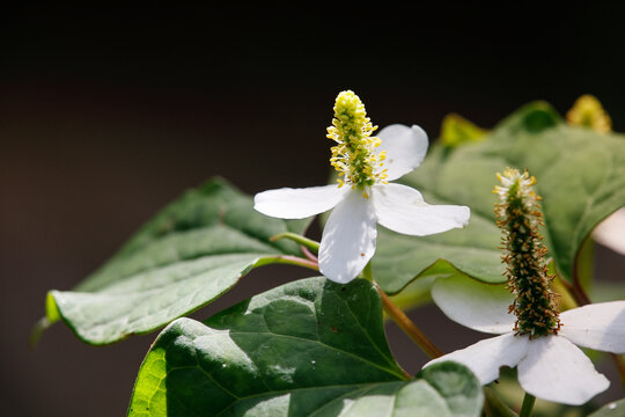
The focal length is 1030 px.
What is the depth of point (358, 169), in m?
0.156
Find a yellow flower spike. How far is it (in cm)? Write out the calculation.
Location: (354, 144)
Edge pixels: (343, 92), (366, 197)
Size in pixels = sqrt((366 - 343)^2 + (197 - 92)^2) = 107 px
Actual size: about 1.7 cm
Distance = focal length * actual size / size in pixels = 1030 * 1.7 / 107 = 16.4 cm
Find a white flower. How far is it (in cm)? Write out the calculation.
Location: (364, 191)
Edge pixels: (320, 247), (424, 133)
Size in pixels = sqrt((424 - 320)^2 + (247 - 133)^2) = 154 px
Actual size: about 2.3 cm
Distance = focal length * actual size / size in pixels = 1030 * 2.3 / 154 = 15.4 cm
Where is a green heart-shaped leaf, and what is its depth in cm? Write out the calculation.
Location: (174, 265)
Edge pixels: (49, 321), (303, 221)
Size in pixels = sqrt((303 - 49)^2 + (321 - 221)^2) = 273 px
Actual size: about 4.8 cm
Distance = focal length * actual size / size in pixels = 1030 * 4.8 / 273 = 18.1 cm
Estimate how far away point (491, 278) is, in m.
0.154
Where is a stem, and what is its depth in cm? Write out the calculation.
Location: (407, 326)
Edge pixels: (374, 282), (438, 357)
Size in pixels = sqrt((438 - 374)^2 + (357 - 282)^2) = 99 px
Actual size: about 1.4 cm
Distance = focal length * actual size / size in pixels = 1030 * 1.4 / 99 = 14.6 cm
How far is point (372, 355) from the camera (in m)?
0.139
